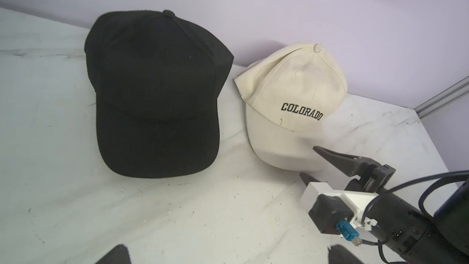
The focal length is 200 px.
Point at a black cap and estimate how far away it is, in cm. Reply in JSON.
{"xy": [159, 65], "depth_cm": 25.3}
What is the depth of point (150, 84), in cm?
25.8
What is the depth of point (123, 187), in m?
0.276
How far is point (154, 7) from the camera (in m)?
0.386
